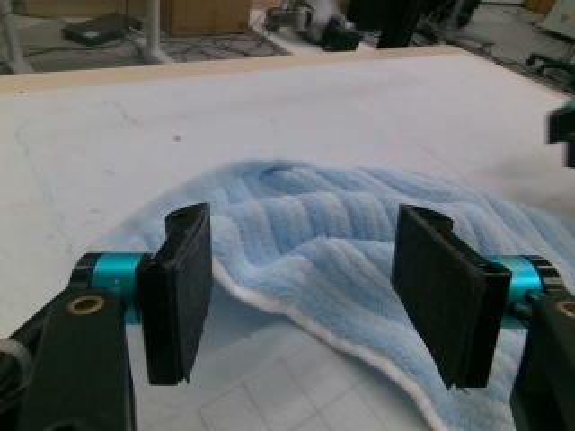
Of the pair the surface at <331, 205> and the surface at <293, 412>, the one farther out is the surface at <331, 205>.
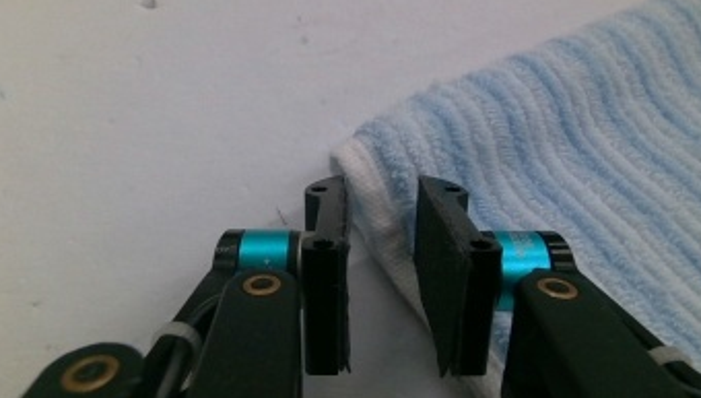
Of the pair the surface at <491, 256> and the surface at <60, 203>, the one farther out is the surface at <60, 203>.
